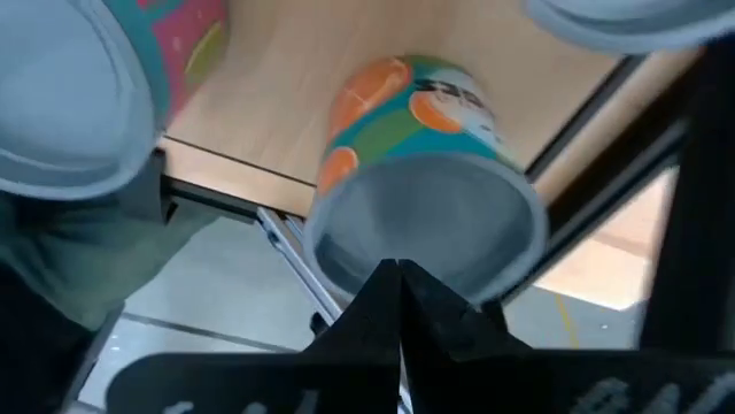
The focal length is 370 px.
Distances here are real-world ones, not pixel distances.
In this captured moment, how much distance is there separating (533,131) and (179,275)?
1.85 metres

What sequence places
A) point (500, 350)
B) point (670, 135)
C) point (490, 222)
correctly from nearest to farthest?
point (500, 350)
point (490, 222)
point (670, 135)

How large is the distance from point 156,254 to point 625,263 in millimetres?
719

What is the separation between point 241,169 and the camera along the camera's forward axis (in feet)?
0.70

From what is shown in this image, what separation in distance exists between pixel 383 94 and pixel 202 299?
1.95 m

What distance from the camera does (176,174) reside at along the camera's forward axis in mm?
217

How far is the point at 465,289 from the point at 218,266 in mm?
1698

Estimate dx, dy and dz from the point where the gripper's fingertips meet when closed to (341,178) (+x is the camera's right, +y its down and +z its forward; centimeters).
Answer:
(-1.8, -2.8, -0.1)

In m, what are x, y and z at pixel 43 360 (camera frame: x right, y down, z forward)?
(-0.560, 0.261, 0.640)

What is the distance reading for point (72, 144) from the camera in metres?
0.08

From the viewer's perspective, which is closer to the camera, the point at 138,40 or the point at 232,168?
the point at 138,40

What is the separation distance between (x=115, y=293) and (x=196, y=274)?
105.0cm

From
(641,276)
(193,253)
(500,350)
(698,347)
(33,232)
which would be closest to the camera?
(500,350)

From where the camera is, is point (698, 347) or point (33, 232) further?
point (33, 232)

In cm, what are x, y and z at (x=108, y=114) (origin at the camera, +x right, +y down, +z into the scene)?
(-5.4, -2.0, 7.8)

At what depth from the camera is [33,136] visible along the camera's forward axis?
0.08m

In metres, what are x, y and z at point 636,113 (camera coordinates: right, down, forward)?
(0.133, -0.047, 0.181)

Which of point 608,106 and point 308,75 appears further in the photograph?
point 608,106

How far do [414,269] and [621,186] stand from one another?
153 mm

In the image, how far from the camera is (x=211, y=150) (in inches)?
5.88

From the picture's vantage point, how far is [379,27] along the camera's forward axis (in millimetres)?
117

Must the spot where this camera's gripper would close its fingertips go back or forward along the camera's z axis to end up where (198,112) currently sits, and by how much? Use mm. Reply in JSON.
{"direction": "forward", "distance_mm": 28}

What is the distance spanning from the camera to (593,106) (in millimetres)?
157

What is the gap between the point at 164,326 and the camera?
2004 mm

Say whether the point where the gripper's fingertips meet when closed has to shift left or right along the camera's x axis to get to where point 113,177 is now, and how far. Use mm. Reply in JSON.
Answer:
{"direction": "left", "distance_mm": 69}

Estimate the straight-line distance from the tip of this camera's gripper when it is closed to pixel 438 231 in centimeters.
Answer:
2.4

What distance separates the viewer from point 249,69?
126 millimetres
